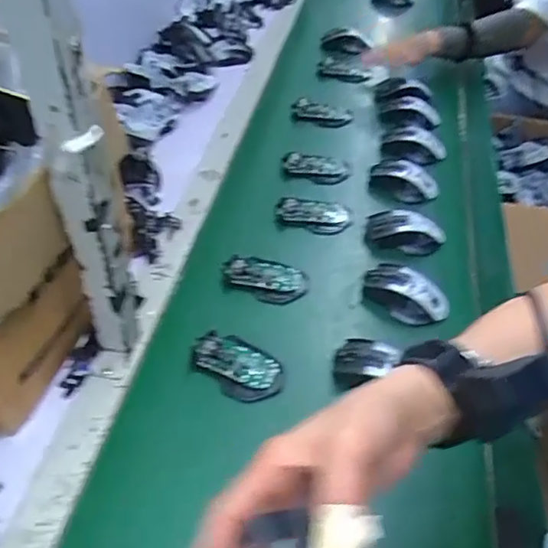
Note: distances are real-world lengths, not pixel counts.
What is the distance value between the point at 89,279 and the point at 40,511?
0.234 meters

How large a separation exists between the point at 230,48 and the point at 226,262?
0.675 m

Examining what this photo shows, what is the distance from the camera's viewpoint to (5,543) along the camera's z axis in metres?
0.524

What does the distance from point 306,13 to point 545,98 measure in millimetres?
663

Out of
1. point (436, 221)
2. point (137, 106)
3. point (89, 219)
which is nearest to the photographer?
point (89, 219)

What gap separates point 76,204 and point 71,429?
0.253 metres

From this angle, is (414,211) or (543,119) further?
(543,119)

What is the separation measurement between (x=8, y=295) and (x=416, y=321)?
1.577ft

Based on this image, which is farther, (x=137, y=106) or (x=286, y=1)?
(x=286, y=1)

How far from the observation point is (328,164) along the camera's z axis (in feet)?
3.223

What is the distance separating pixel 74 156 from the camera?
0.475 metres

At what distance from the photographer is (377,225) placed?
2.800 feet

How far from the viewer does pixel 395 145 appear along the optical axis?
101.6cm

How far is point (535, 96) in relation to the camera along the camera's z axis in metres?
1.481

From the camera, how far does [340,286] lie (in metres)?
0.784

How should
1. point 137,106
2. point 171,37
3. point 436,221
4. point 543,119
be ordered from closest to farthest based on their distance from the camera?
point 436,221 → point 137,106 → point 171,37 → point 543,119

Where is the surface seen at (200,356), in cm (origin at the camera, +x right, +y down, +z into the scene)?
(-8.7, 9.8, 67.7)

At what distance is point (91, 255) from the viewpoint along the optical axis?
0.573m

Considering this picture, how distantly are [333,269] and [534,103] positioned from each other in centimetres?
96.9

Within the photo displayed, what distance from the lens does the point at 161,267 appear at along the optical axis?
0.794 m

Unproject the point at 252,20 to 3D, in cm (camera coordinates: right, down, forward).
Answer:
(-5.5, -63.7, 143.1)

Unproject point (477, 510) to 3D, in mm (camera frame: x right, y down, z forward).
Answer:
(198, 229, 553)

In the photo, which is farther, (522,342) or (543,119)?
(543,119)
